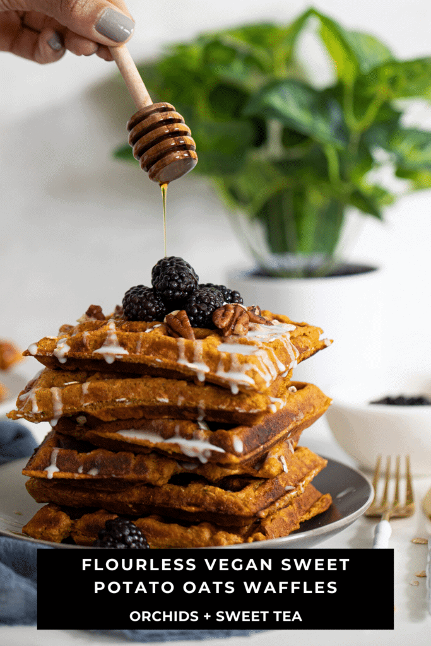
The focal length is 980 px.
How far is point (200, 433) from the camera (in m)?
0.430
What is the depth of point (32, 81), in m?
0.995
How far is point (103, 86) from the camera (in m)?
0.993
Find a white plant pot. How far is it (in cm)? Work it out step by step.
Location: (327, 313)
Edge pixels: (231, 269), (380, 352)
Apparent size = √((380 - 231)² + (352 - 269)²) = 171 px
Real size ≈ 13.2 cm
Depth = focal length · real size / apparent size = 980 · 13.2 / 171 = 75.6 cm
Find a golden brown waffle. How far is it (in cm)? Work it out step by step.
Location: (175, 531)
Edge pixels: (23, 531), (327, 508)
Apparent size = √((327 - 23)² + (531 - 508)²) = 305 px
Real size ≈ 14.0 cm
Depth = focal length · real size / apparent size = 980 · 14.0 / 305 = 45.0 cm
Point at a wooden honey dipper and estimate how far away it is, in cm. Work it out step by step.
Location: (156, 128)
Edge pixels: (118, 46), (178, 178)
Apparent size = √((178 - 118)² + (178 - 46)²) = 145 px
Real size ≈ 6.7 cm
Depth = focal length · real size / apparent size = 980 · 6.7 / 145 = 45.3 cm
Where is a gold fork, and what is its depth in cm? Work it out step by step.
Location: (387, 506)
Edge pixels: (380, 548), (399, 455)
Apparent size = √((399 - 380)² + (548 - 455)²) = 95 px
Real size ≈ 5.1 cm
Depth = focal length · real size / apparent size = 980 · 5.1 / 95 = 52.6 cm
